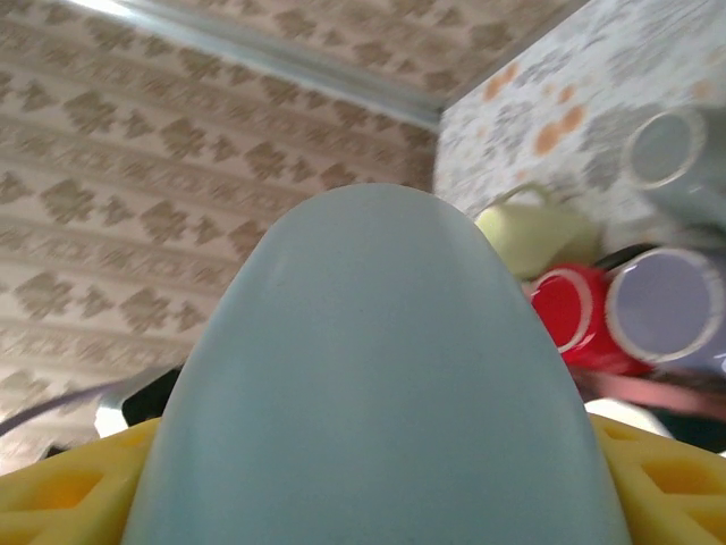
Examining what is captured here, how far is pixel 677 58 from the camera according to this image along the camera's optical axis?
0.39 metres

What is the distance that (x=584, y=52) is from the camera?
50.4cm

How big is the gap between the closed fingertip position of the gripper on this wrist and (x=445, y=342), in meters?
0.04

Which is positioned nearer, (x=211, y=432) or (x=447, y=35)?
(x=211, y=432)

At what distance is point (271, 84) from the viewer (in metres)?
0.78

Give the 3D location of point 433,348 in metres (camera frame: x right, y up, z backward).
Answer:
(0.011, -0.012, -0.070)

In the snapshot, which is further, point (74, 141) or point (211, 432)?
point (74, 141)

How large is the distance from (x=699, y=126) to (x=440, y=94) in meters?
0.63

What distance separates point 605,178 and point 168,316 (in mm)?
626

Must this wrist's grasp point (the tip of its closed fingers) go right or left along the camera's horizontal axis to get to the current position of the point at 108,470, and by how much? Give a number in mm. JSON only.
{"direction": "left", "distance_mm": 43}

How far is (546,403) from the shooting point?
69 millimetres

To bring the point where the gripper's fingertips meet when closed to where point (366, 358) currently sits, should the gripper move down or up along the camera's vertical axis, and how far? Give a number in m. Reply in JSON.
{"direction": "up", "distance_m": 0.023}

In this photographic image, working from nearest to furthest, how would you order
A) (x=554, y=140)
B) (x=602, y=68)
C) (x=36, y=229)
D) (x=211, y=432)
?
1. (x=211, y=432)
2. (x=602, y=68)
3. (x=554, y=140)
4. (x=36, y=229)

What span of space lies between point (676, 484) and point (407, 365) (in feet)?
0.15

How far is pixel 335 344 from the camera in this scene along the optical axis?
0.07m

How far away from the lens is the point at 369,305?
0.07 metres

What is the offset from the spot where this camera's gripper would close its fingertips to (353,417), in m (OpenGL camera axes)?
(-0.003, 0.015, 0.031)

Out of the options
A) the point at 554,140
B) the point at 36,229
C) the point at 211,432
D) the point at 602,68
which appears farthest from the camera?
the point at 36,229

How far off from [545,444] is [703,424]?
34.1 centimetres

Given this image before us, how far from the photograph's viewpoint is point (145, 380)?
24.3cm

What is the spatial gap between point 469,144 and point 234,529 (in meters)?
0.72

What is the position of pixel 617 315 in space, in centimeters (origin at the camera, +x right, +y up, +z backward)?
(17.5, -3.0, -30.6)

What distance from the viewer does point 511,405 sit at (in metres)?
0.07

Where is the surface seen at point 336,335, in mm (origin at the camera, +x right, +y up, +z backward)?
(-5, -10, -69)

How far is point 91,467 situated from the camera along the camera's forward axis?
0.07m

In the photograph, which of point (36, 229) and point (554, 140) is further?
point (36, 229)

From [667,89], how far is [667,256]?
211mm
